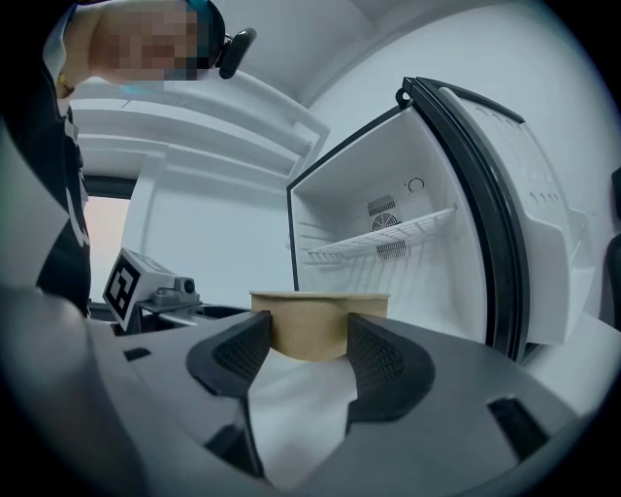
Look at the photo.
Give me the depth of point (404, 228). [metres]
Around 0.263 m.
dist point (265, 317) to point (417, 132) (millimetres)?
383 mm or so.
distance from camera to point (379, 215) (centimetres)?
Around 44.3 cm.
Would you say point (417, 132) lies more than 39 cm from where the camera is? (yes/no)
no
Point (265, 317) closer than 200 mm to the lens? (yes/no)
yes
